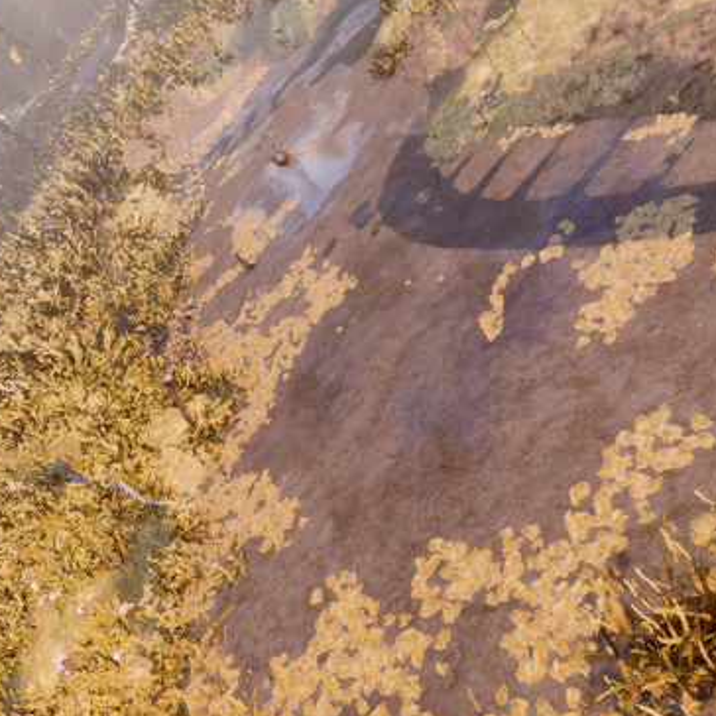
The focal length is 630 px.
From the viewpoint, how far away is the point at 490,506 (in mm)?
5484

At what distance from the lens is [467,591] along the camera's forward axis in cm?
509

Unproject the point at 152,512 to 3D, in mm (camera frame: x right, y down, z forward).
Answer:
(-2899, 2218, 8832)

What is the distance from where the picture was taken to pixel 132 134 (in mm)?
27663

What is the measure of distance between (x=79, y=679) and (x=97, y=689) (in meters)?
0.26

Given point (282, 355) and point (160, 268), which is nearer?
point (282, 355)

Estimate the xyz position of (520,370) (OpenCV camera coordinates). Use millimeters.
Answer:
(1636, 153, 6280)

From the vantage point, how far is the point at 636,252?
6.17 meters

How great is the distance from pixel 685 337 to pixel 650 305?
557 mm

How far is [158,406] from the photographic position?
11.1 m

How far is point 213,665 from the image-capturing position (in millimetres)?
6654

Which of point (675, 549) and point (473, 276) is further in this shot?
point (473, 276)

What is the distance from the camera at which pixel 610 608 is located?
4.14 meters

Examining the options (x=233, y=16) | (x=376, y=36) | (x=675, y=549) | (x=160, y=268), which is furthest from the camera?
(x=233, y=16)

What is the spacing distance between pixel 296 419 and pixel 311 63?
15560mm

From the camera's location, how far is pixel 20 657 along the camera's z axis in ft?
28.8

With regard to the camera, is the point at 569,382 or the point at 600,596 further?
the point at 569,382

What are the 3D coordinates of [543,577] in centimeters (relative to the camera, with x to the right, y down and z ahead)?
(145, 172, 470)

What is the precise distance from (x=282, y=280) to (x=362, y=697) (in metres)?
8.15

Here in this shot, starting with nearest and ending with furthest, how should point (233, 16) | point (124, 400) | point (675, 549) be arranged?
1. point (675, 549)
2. point (124, 400)
3. point (233, 16)

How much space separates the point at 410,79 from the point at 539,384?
31.5 feet

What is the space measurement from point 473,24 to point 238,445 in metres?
9.10

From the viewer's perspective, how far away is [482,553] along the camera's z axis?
521 centimetres
